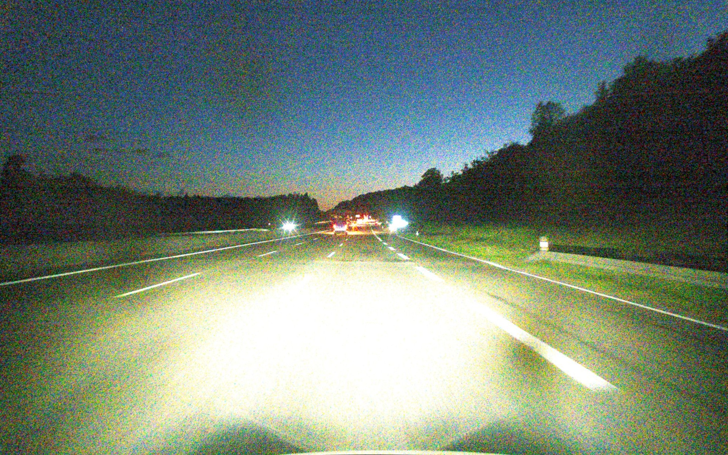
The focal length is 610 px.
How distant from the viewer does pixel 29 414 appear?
5125mm

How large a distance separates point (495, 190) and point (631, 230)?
29281 millimetres

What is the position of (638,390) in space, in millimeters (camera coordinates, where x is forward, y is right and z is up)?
(6001, 2632, -1558)

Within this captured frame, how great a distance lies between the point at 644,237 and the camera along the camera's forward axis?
23.1 m

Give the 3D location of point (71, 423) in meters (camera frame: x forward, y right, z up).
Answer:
(4.97, -2.42, -1.54)

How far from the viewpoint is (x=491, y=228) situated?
51.6 metres

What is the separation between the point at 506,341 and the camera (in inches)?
335

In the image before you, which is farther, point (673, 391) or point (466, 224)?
point (466, 224)

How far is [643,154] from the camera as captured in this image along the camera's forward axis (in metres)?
26.7

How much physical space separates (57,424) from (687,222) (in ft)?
69.8

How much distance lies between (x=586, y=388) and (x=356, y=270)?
16.0 meters

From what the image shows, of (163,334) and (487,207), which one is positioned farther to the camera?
(487,207)

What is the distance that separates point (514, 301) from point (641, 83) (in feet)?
151

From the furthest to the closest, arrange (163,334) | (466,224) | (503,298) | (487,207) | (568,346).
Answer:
(466,224) → (487,207) → (503,298) → (163,334) → (568,346)

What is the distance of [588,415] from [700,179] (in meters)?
20.0

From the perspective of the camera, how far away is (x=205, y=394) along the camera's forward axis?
5.77m

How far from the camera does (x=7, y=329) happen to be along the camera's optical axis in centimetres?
927

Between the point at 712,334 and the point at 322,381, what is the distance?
6.33 metres

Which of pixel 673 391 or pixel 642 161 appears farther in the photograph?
pixel 642 161

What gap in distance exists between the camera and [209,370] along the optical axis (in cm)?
678

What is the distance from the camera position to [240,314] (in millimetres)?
10786

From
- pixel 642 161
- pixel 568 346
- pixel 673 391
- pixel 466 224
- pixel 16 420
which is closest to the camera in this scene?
pixel 16 420

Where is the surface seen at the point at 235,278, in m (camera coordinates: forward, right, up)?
(18.13, -3.99, -1.55)
